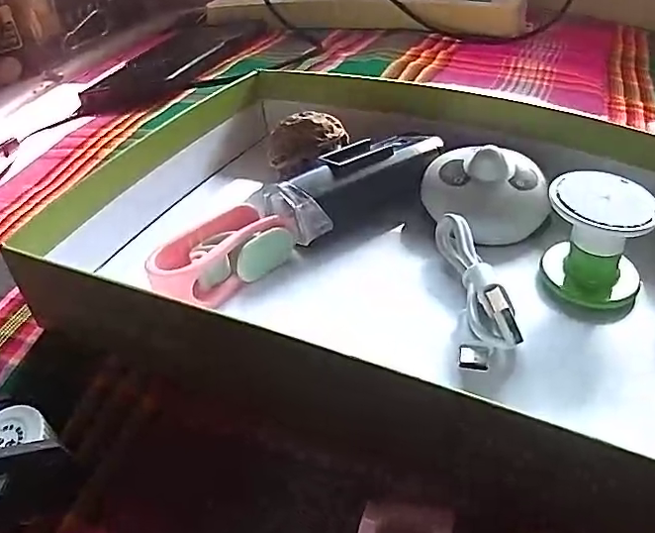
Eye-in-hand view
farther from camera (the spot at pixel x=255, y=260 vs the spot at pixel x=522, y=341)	spot at pixel x=255, y=260
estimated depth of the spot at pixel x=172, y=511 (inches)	5
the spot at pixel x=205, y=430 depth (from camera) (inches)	6
